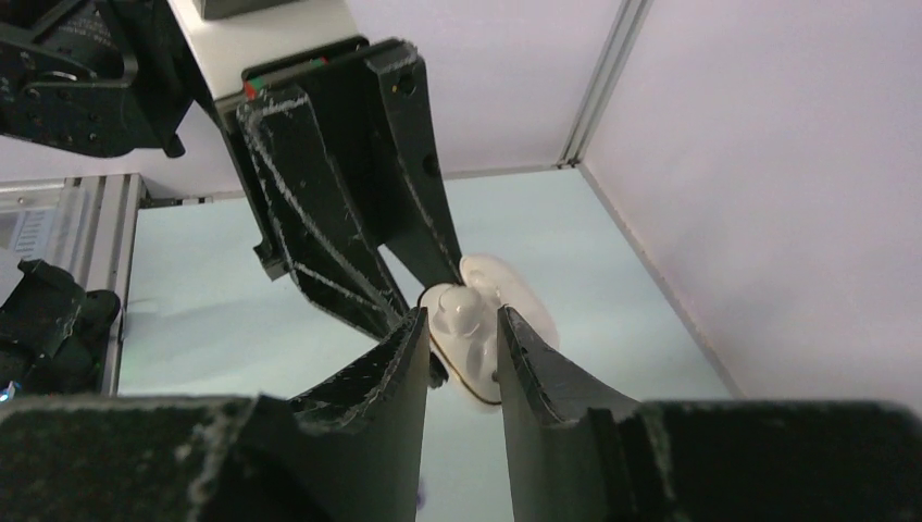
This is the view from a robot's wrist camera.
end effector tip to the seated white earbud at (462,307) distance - 1 inch
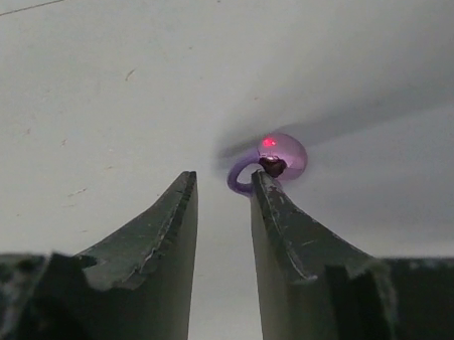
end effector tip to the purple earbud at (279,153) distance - 1 inch
